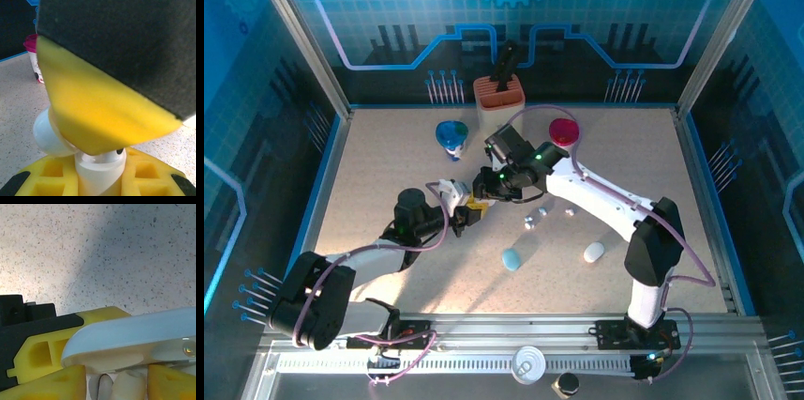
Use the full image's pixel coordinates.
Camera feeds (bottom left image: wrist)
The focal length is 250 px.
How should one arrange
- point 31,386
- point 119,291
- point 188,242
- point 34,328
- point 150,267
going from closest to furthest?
point 31,386, point 34,328, point 188,242, point 150,267, point 119,291

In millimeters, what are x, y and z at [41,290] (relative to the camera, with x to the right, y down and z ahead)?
(-86, -18, 389)

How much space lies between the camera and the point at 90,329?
0.09 meters

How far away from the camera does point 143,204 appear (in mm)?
265

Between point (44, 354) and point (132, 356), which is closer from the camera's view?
point (132, 356)

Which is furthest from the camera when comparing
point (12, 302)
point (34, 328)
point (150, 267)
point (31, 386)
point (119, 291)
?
point (119, 291)

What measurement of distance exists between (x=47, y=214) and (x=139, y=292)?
0.582ft

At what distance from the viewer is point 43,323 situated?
0.363 ft

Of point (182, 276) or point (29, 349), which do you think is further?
point (182, 276)

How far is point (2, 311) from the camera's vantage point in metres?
0.14

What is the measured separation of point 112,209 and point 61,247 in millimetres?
95

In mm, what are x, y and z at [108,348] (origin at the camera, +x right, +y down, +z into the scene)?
(3, 14, 81)

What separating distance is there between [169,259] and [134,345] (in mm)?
200

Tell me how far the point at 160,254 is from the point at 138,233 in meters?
0.04

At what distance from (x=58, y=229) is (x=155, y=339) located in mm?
301

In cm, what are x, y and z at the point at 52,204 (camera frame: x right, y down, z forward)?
(-6.3, -13.6, 34.5)

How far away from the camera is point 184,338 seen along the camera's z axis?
0.249 feet

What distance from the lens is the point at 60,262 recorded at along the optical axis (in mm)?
355

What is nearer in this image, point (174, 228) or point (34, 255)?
point (174, 228)

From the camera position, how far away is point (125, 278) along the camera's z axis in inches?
11.64

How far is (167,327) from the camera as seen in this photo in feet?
0.26

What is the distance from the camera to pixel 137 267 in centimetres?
28.4

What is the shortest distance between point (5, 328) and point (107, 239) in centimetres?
21.4
